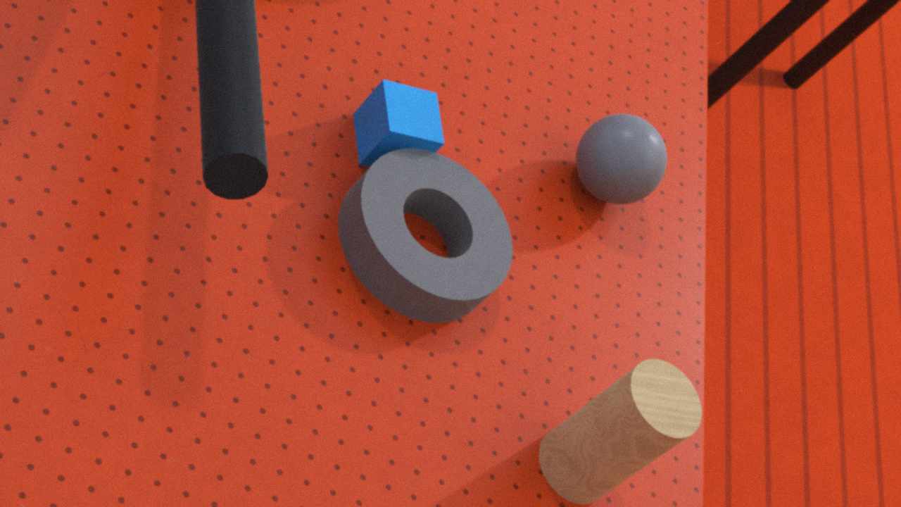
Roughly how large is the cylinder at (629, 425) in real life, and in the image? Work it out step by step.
True span ≈ 6.9 cm
Endpoints: (550, 485), (689, 381)
Span in pixels = √((689 − 550)² + (485 − 381)²) = 174 px
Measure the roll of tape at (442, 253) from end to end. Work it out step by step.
True span ≈ 6.8 cm
Endpoints: (363, 174), (486, 297)
Span in pixels = √((486 − 363)² + (297 − 174)²) = 174 px
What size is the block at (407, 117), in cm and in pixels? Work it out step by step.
True span ≈ 3.5 cm
Endpoints: (354, 126), (439, 113)
Span in pixels = √((439 − 354)² + (126 − 113)²) = 86 px
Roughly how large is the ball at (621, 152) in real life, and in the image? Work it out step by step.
True span ≈ 3.9 cm
Endpoints: (621, 113), (621, 203)
Span in pixels = 203 − 113 = 90 px
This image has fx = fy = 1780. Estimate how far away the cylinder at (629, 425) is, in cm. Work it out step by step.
Depth = focal length × true span ÷ span in pixels = 1780 × 6.9 ÷ 174 = 70.6 cm
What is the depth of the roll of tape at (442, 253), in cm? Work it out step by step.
Depth = focal length × true span ÷ span in pixels = 1780 × 6.8 ÷ 174 = 69.6 cm
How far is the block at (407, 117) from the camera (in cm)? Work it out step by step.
Depth = focal length × true span ÷ span in pixels = 1780 × 3.5 ÷ 86 = 72.4 cm
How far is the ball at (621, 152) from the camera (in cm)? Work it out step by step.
Depth = focal length × true span ÷ span in pixels = 1780 × 3.9 ÷ 90 = 77.1 cm
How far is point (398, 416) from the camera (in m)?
0.67
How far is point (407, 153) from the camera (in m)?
0.71
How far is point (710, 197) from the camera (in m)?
2.15
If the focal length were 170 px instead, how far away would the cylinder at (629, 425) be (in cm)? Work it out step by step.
Depth = focal length × true span ÷ span in pixels = 170 × 6.9 ÷ 174 = 6.7 cm
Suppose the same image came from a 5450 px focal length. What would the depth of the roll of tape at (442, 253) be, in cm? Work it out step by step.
Depth = focal length × true span ÷ span in pixels = 5450 × 6.8 ÷ 174 = 213.0 cm
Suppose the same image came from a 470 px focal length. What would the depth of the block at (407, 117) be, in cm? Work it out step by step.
Depth = focal length × true span ÷ span in pixels = 470 × 3.5 ÷ 86 = 19.1 cm
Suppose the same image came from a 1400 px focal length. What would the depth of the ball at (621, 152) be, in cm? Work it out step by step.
Depth = focal length × true span ÷ span in pixels = 1400 × 3.9 ÷ 90 = 60.7 cm
